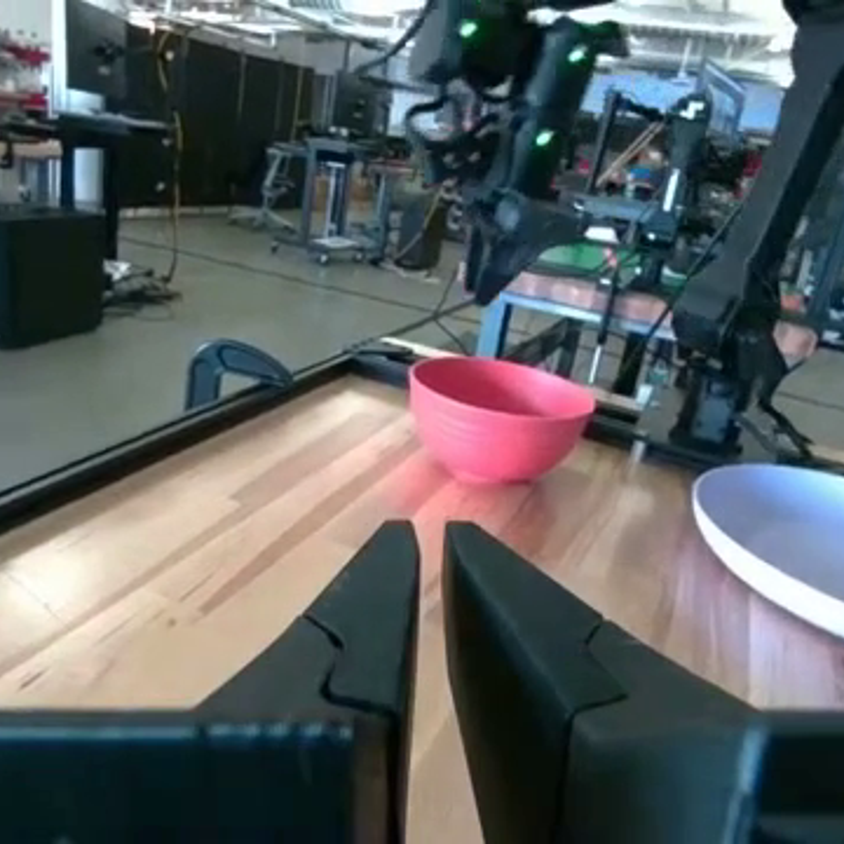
Would a 82 millimeters slot accommodate the bowl at (x=516, y=430) widthwise? (Y/N) N
